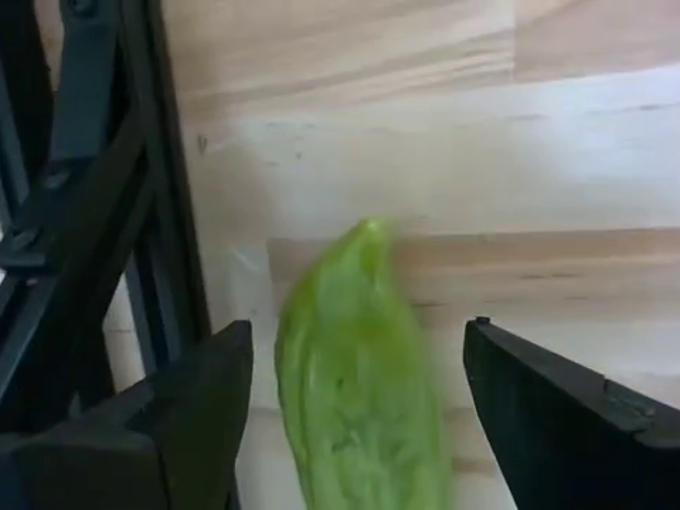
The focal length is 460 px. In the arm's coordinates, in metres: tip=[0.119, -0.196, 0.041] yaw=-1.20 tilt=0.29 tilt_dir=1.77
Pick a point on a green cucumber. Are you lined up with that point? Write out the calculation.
Green cucumber: pixel (360, 376)
Where the gripper would land: (375, 307)
Gap right in the image ≈ -0.002 m
Gap up in the image ≈ -0.020 m
Image right, in the arm's axes = (cos(yaw), sin(yaw)) = (cos(-1.20), sin(-1.20)) = (0.362, -0.932)
Image up, in the arm's axes = (-sin(yaw), cos(yaw)) = (0.932, 0.362)
Move = gap right × image right + gap up × image up = -0.002 × (0.362, -0.932) + (-0.020) × (0.932, 0.362) = (-0.019, -0.005) m
New position = tip + move = (0.119, -0.196) + (-0.019, -0.005) = (0.100, -0.201) m
Distance to move = √((-0.019)² + (-0.005)²) = 0.01965 m
Lined up (within 0.02 m)? 0.01965 < 0.02, so yes
